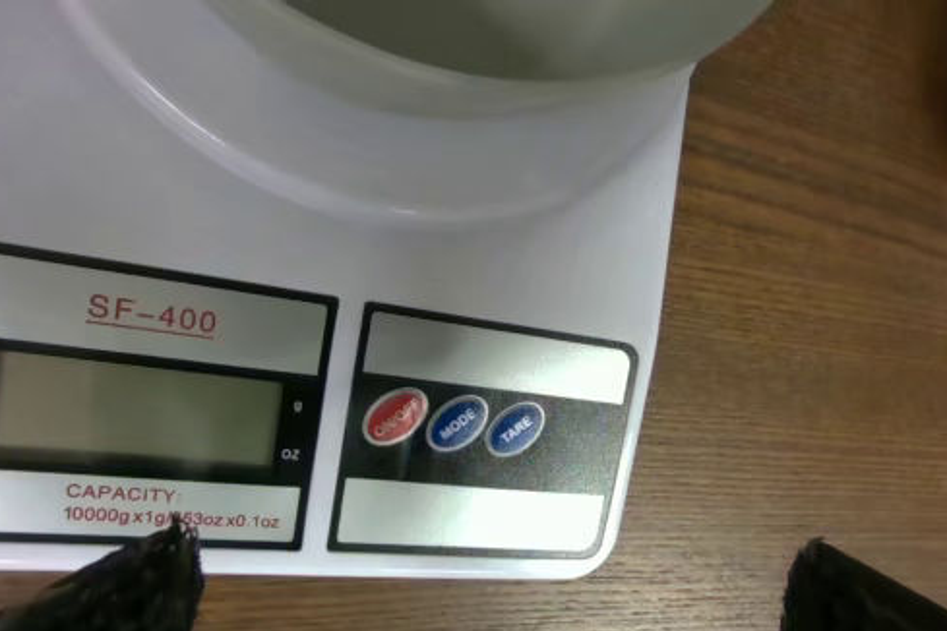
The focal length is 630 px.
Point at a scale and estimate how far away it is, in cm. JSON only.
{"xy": [246, 339], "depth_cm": 12.8}
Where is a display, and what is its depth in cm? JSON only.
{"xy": [74, 407], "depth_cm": 12.0}
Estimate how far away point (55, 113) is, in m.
0.114
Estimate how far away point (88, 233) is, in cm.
11.7
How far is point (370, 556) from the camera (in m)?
0.143
